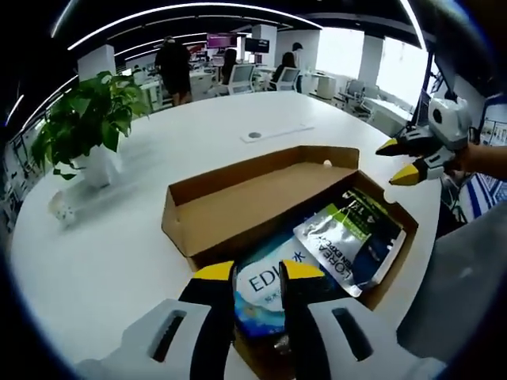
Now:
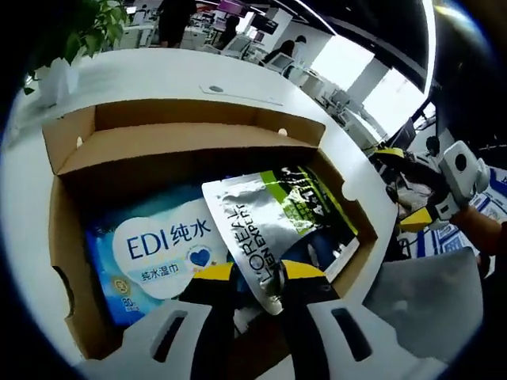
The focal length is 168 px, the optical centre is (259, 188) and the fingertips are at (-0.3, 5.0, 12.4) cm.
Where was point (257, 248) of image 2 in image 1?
[338, 259]
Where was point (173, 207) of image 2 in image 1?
[275, 249]
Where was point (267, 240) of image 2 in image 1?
[342, 251]
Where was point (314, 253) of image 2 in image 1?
[373, 251]
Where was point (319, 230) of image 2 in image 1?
[374, 234]
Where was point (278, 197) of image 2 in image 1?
[342, 221]
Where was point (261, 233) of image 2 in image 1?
[338, 248]
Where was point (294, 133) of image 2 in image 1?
[337, 162]
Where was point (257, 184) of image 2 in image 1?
[326, 217]
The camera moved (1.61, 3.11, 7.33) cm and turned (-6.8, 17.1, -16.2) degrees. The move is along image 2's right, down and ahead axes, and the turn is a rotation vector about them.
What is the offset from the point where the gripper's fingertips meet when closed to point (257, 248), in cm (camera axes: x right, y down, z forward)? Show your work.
In image 1: (338, 259)
Lens distortion: too large to triangulate
Estimated depth ≈ 12.4 cm
Right of the camera ≈ -0.1 cm
Down from the camera ≈ 4.6 cm
From the fingertips = (right, down, depth) − fingertips = (-0.1, 4.6, 12.4) − (-0.3, 5.0, 12.4) = (0.2, -0.4, 0.0) cm
Between the fingers? yes
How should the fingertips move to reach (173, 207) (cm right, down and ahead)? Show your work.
In image 1: (275, 249)
Lens distortion: too large to triangulate
Estimated depth ≈ 13.1 cm
Right of the camera ≈ -7.4 cm
Down from the camera ≈ 1.6 cm
From the fingertips = (right, down, depth) − fingertips = (-7.4, 1.6, 13.1) − (-0.3, 5.0, 12.4) = (-7.1, -3.4, 0.7) cm
Between the fingers? no
